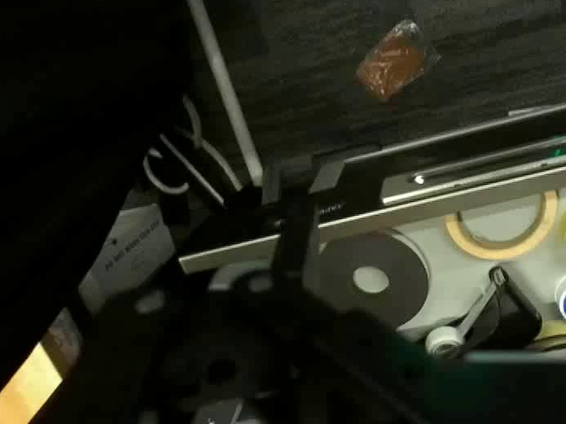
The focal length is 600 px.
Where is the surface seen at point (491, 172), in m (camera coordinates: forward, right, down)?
(0.535, 0.193, -0.036)

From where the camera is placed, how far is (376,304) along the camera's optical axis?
604 millimetres

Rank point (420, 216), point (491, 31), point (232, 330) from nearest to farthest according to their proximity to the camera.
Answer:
point (232, 330), point (420, 216), point (491, 31)

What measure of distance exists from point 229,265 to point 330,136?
90.7 cm

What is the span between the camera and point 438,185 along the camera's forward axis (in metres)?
0.551

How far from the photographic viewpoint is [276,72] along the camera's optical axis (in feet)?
4.787

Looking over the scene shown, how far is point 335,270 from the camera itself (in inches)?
23.57

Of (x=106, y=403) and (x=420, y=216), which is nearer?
(x=106, y=403)

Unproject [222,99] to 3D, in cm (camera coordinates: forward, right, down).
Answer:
(150.2, -14.5, -27.7)

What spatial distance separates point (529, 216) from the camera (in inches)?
21.14

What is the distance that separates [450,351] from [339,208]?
0.183 m

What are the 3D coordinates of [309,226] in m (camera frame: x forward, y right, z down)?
(0.142, 0.006, 0.003)

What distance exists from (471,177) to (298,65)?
964mm

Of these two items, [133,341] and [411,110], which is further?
[411,110]

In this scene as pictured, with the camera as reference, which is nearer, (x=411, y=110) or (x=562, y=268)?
(x=562, y=268)

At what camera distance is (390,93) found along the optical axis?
4.674ft

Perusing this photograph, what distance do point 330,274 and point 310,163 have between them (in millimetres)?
945

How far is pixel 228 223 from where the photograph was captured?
2.273ft

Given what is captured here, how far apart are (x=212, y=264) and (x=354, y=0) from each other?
3.060ft

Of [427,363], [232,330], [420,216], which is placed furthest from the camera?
[420,216]

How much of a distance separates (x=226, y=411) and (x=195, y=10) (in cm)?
102.8

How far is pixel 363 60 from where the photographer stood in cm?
140.7

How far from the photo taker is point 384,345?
8.8 cm
